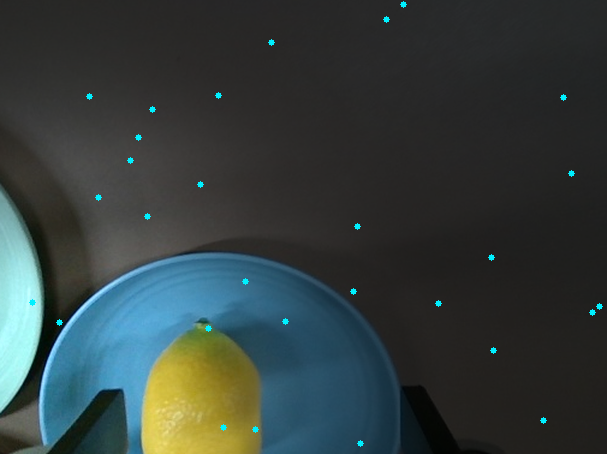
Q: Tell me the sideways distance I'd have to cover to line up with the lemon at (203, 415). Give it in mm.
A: Left: 30 millimetres.
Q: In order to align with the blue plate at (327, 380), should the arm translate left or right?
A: Right.
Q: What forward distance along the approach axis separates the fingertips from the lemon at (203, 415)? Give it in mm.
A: Approximately 45 millimetres.
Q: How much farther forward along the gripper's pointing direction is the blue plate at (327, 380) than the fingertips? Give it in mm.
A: Approximately 98 millimetres.
